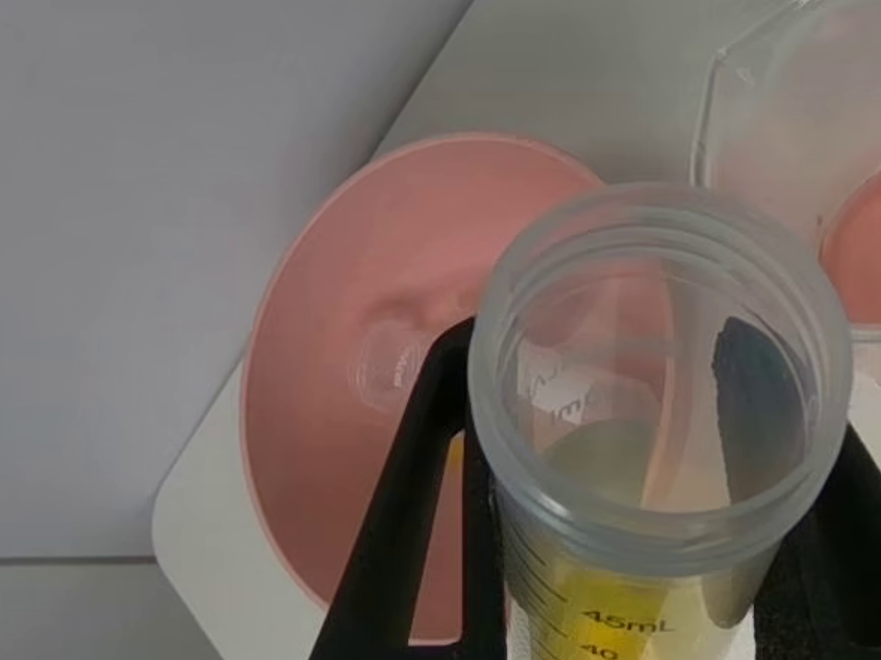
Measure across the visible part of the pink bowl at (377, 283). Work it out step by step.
True size ~ 13.8 cm
Edges: (255, 507), (498, 134)
Apparent size = sqrt((498 - 255)**2 + (507 - 134)**2) = 445 px
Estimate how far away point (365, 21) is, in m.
0.357
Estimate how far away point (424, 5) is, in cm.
37.2
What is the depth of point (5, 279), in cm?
31.8
